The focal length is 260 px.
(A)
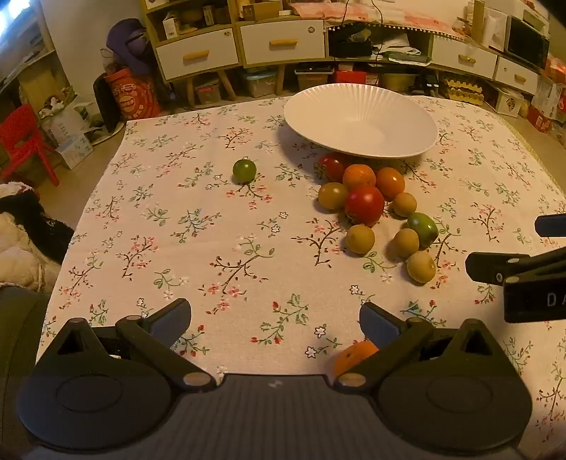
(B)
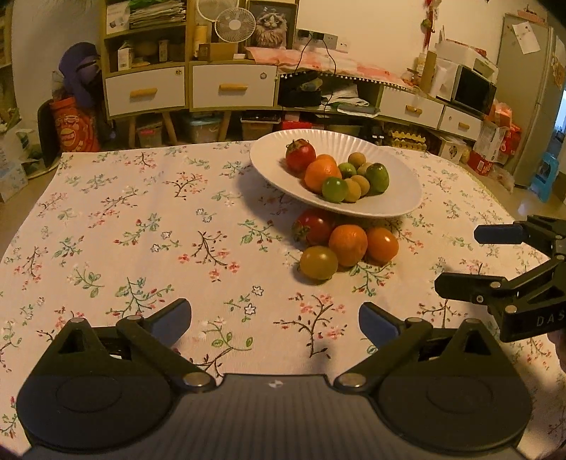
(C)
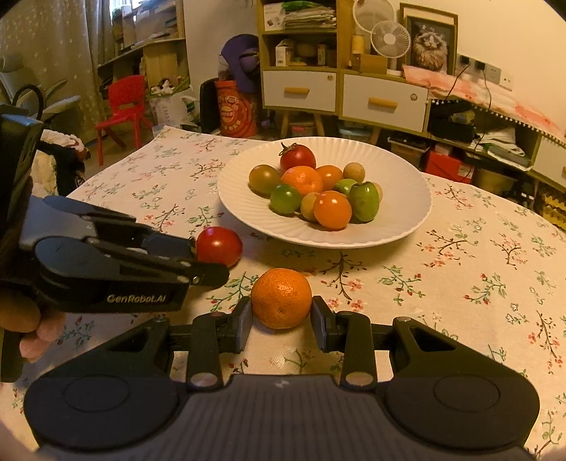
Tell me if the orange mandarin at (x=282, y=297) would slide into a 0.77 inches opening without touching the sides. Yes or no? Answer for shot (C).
No.

